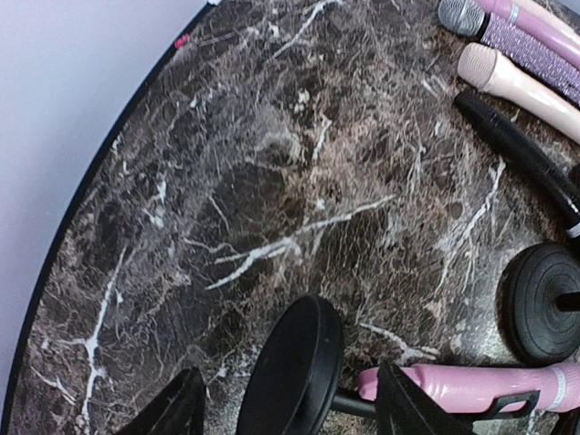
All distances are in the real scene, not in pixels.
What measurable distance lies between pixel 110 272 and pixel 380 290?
23.3 cm

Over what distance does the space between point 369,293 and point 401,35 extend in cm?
28.4

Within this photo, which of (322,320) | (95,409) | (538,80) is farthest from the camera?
(538,80)

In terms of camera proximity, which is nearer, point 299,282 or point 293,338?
point 293,338

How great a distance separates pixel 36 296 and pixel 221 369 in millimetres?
222

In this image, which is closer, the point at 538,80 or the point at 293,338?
the point at 293,338

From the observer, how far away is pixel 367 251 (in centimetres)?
24.0

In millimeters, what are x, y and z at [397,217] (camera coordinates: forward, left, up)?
(246, -88, 0)

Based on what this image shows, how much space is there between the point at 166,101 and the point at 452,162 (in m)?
0.29

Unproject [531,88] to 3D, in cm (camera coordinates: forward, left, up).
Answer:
(23.6, -24.8, 13.2)

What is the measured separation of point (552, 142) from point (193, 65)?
409 millimetres

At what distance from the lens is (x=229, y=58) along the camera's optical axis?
30.7cm

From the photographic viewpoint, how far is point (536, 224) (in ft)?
0.77

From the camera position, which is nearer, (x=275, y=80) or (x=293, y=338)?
(x=293, y=338)

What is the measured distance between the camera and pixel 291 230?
0.25m

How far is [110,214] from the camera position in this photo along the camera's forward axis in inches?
10.47

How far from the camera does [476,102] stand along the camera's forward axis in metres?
0.25

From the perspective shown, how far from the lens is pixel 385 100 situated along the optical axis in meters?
0.28

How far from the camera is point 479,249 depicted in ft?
0.76

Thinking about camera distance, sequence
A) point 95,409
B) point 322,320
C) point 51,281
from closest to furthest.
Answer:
point 322,320 < point 95,409 < point 51,281

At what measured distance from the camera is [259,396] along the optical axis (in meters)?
0.17

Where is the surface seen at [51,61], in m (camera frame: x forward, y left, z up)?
(0.203, 0.217, 0.143)

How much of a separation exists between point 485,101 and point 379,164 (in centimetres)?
15.2
